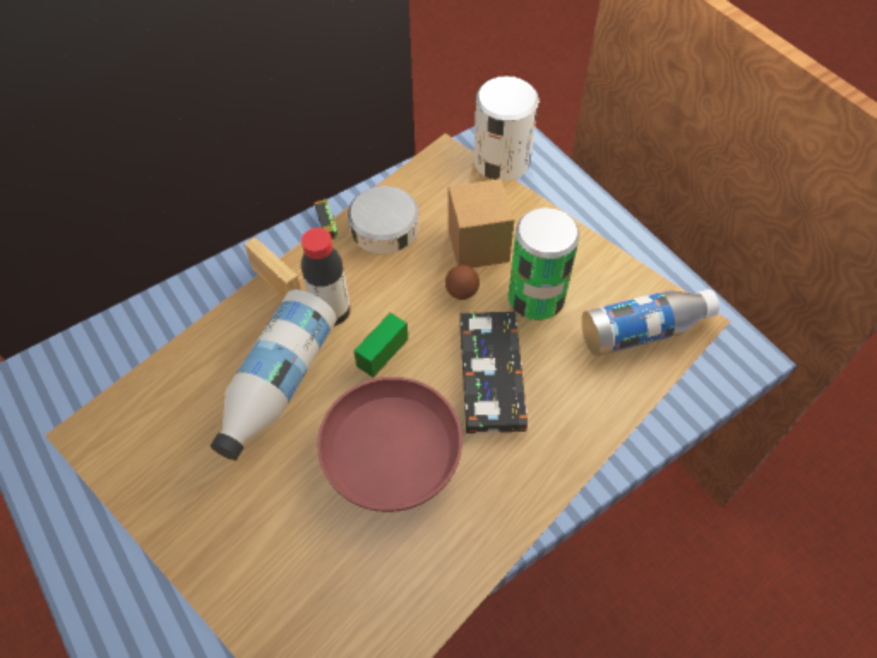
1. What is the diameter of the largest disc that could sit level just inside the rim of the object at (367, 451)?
5.4 in
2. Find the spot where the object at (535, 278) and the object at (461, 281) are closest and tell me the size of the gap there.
1.3 in
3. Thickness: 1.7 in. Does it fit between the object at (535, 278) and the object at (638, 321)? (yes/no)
no
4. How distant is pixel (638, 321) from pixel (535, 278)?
4.7 in
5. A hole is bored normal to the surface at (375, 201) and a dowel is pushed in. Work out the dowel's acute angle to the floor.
90 degrees
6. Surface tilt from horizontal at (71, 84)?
90 degrees
